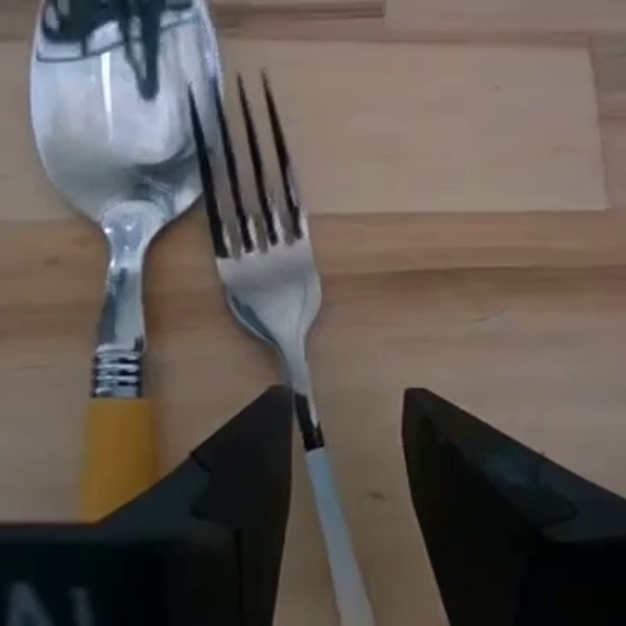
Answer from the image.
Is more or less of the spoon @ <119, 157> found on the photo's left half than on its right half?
more
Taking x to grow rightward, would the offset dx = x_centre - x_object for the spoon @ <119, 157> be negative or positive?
positive
